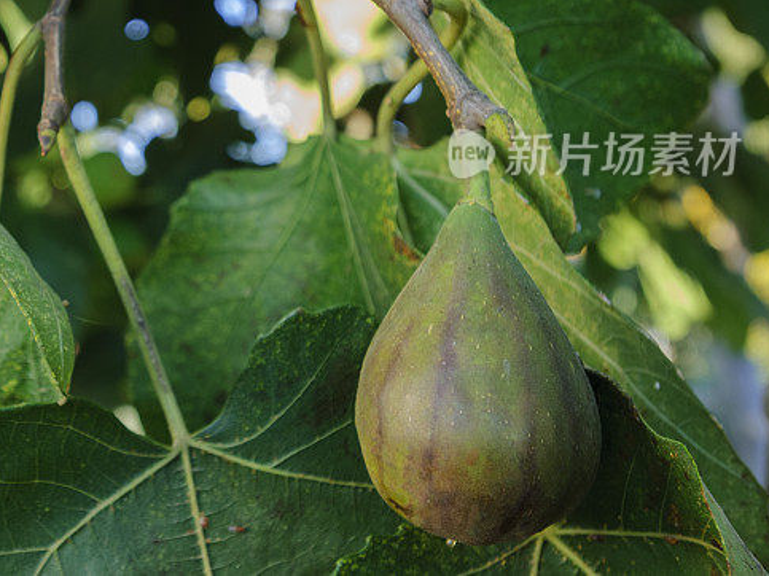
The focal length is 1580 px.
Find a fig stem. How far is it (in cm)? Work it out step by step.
Position in the image: (121, 284)
Edge pixels: (61, 131), (185, 439)
Span in the image = √((185 − 61)² + (439 − 131)²) = 332 px
Real span ≈ 6.5 cm
Distance from the camera = focal length × real span / span in the image = 1580 × 6.5 / 332 = 30.9 cm
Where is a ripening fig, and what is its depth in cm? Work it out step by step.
Position in the image: (476, 393)
Edge pixels: (476, 177), (492, 543)
Span in the image = √((492 − 476)² + (543 − 177)²) = 366 px
Real span ≈ 5.7 cm
Distance from the camera = focal length × real span / span in the image = 1580 × 5.7 / 366 = 24.6 cm
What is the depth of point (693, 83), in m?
0.373
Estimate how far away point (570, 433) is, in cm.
24.7
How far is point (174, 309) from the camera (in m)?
0.358
